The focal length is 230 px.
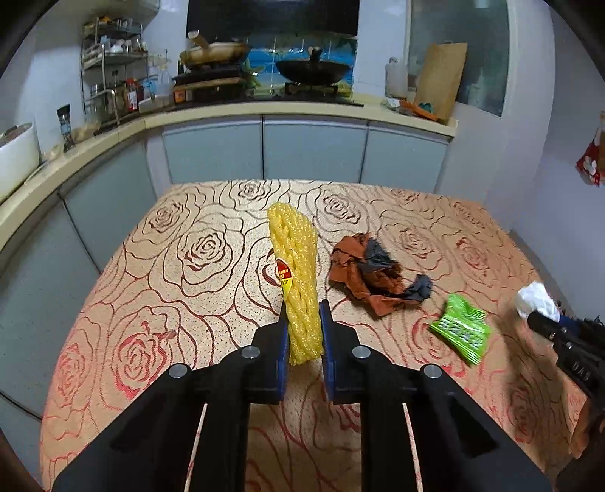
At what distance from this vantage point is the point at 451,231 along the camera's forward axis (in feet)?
1.010

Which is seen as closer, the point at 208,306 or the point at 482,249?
the point at 208,306

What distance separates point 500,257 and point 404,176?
656mm

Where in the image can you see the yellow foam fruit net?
(293, 273)

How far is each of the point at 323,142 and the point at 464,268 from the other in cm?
63.9

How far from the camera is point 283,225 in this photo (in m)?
0.110

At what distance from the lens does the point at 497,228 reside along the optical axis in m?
0.334

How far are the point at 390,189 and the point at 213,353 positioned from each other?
0.377 metres

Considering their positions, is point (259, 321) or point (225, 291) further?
point (225, 291)

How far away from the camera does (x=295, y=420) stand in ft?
0.418

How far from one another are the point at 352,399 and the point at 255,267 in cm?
18.7

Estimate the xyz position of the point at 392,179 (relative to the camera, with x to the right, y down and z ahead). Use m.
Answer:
(0.357, -0.283, 0.845)

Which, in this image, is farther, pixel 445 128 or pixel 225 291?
pixel 445 128

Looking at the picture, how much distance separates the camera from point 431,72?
68.8cm

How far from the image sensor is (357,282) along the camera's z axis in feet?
0.624

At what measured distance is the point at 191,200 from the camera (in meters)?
0.337

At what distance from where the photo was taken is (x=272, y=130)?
2.255 ft

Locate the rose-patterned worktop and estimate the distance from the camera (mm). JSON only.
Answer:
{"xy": [170, 265], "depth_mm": 230}

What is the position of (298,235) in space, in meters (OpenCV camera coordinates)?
(-0.002, -0.007, 0.110)
